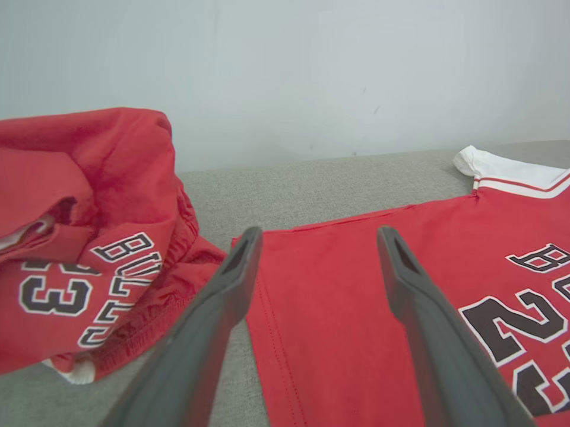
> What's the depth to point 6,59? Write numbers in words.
three hundred forty-seven millimetres
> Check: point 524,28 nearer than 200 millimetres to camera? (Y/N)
N
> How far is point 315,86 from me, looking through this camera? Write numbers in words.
four hundred forty-six millimetres
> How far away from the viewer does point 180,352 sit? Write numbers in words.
sixty-five millimetres
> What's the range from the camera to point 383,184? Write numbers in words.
three hundred four millimetres
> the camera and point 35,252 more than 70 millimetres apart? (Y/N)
Y
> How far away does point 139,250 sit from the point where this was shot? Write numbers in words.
one hundred sixty-two millimetres
